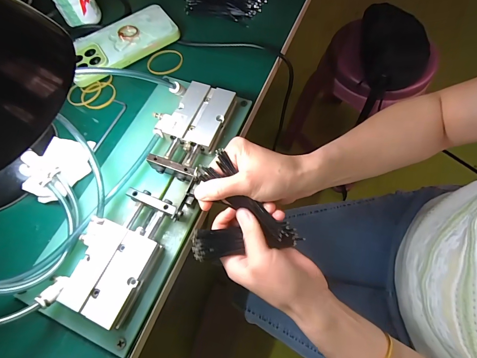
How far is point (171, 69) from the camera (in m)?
0.37
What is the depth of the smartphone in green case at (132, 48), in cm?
37.7
